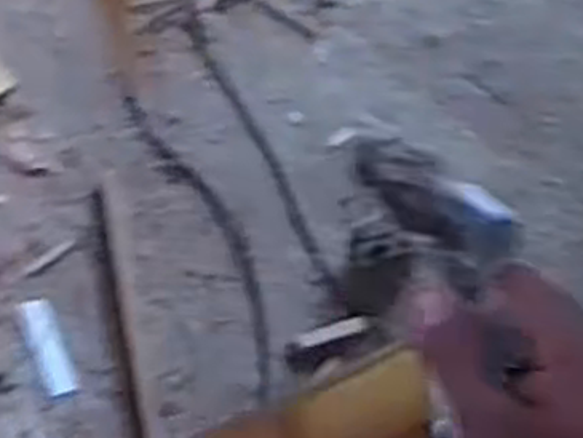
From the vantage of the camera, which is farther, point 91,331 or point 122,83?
point 122,83

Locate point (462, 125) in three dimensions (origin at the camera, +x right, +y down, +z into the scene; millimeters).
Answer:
(270, -148, 1897)

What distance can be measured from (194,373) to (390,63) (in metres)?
0.616

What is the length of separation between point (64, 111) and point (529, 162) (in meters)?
0.737

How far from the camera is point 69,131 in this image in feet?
6.056

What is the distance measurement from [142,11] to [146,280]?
448 millimetres

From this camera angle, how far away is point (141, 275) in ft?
5.713

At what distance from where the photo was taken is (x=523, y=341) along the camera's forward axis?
52.4 centimetres

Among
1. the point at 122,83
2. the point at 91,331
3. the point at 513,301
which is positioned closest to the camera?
the point at 513,301

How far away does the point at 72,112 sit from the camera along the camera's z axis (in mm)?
1858

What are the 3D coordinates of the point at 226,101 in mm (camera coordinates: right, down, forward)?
(-104, -186, 1868)

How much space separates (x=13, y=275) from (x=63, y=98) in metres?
0.326

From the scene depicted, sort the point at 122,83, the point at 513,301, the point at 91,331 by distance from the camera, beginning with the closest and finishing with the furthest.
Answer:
the point at 513,301
the point at 91,331
the point at 122,83

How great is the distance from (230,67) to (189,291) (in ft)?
1.250

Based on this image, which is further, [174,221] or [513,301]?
[174,221]

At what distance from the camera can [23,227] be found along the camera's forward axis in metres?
1.705

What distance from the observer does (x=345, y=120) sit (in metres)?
1.891

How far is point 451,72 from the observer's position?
1963 millimetres

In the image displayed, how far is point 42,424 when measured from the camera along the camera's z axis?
1.576m

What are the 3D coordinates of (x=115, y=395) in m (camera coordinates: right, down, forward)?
(-0.251, 0.252, 1.676)

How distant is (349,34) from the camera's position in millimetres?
1961

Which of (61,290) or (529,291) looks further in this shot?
(61,290)

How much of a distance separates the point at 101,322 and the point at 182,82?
1.366ft
